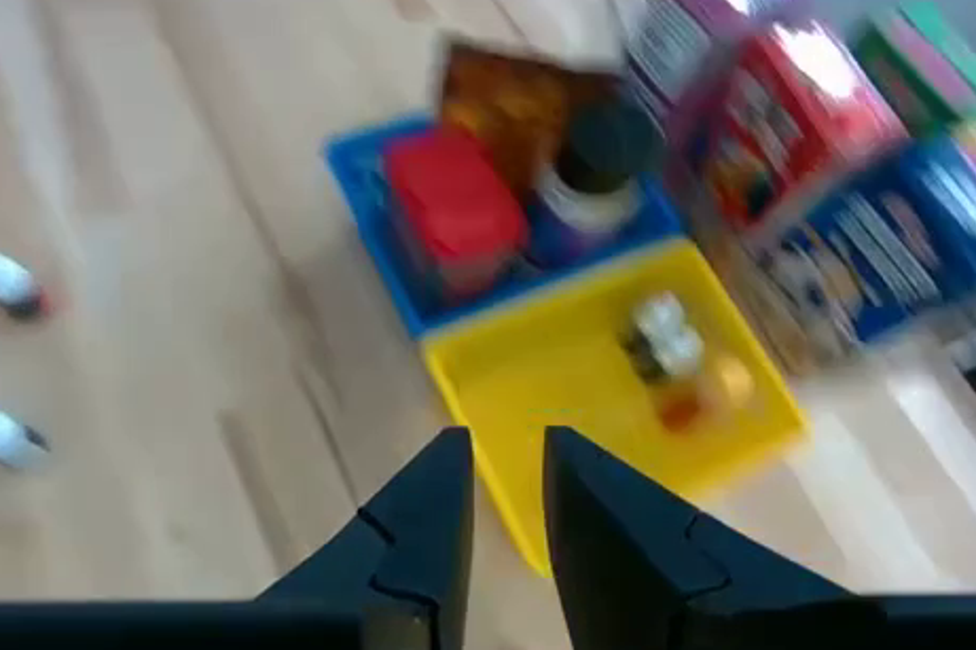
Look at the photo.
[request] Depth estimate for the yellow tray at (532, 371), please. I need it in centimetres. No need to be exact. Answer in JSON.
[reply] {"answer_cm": 37}
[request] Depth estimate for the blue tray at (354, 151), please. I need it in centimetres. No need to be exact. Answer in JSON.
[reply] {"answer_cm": 34}
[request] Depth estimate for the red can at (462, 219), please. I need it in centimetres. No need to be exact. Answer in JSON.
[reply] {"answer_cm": 30}
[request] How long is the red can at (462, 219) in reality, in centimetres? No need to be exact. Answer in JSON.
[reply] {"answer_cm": 7}
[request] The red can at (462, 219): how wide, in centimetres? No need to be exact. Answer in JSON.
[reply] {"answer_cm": 5}
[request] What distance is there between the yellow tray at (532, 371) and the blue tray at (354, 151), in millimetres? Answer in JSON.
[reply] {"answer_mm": 144}
